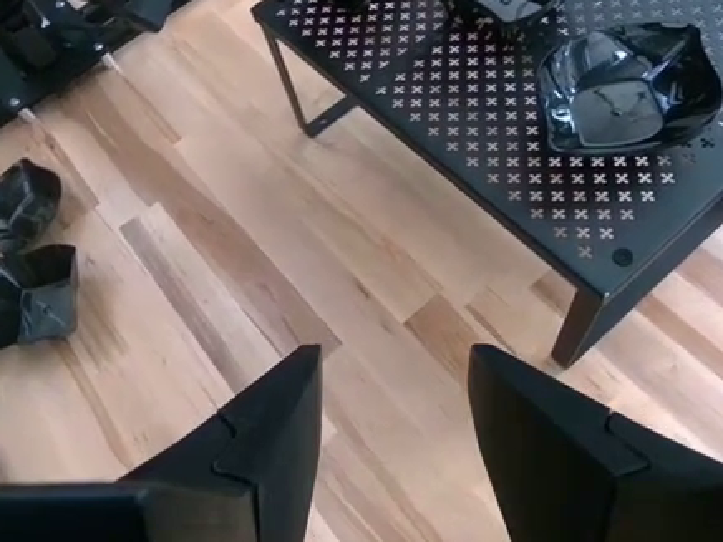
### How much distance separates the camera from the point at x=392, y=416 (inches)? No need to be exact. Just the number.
15

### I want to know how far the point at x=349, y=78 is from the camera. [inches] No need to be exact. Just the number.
14

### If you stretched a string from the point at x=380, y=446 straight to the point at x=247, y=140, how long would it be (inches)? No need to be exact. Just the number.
12

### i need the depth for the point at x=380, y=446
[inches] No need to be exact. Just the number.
15

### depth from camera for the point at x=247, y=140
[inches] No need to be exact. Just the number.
21

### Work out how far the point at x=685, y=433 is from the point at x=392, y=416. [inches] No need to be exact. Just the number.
8

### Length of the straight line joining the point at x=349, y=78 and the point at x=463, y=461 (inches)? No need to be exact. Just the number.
11

